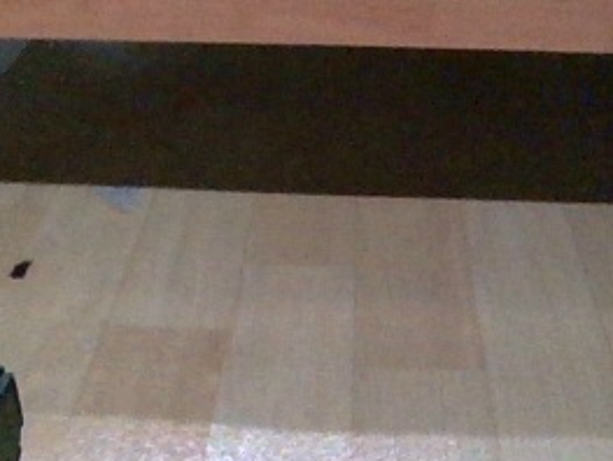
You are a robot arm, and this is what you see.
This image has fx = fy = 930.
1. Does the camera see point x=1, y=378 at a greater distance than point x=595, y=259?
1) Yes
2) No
2
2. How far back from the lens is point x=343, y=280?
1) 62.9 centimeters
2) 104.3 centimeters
2
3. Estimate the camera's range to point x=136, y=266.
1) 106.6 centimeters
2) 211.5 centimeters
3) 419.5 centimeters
1
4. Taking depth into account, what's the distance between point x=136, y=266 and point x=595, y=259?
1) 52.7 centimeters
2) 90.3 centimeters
1
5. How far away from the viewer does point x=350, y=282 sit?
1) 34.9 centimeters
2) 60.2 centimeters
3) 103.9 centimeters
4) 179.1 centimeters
3
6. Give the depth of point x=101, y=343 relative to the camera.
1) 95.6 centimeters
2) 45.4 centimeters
1
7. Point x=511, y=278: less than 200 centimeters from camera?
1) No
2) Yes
2
